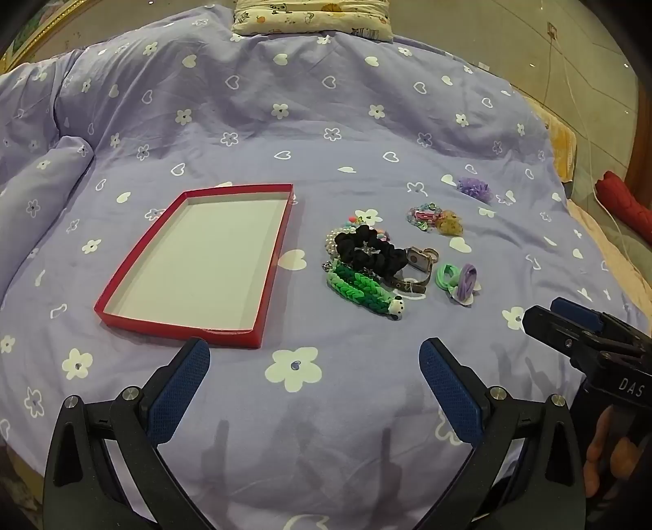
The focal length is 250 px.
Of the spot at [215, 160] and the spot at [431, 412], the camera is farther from the spot at [215, 160].
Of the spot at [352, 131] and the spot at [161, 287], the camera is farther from the spot at [352, 131].
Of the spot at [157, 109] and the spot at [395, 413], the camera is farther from the spot at [157, 109].
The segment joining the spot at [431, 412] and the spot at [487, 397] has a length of 11.7 centimetres.
